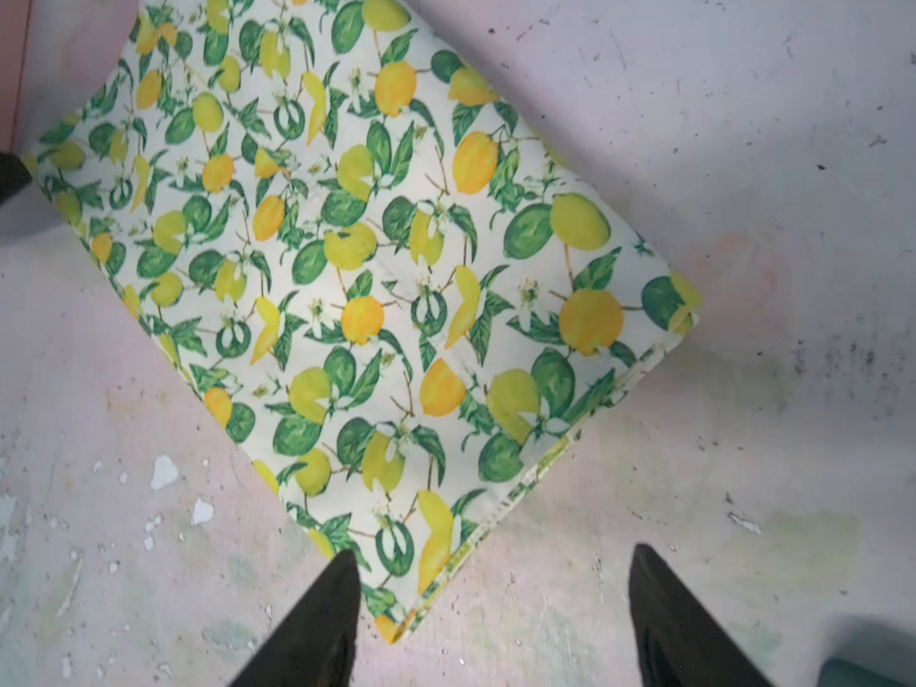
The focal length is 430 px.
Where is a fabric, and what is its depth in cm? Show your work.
Pixel: (399, 299)
Opposite edges: (188, 382), (489, 85)
Apparent span = sqrt((489 - 188)**2 + (382 - 85)**2) = 423 px
Actual span ~ 20.2 cm
Distance = focal length * actual span / apparent span = 430 * 20.2 / 423 = 20.5 cm
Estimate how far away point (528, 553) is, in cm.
18.5
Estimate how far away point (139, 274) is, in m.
0.24
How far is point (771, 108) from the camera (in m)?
0.18
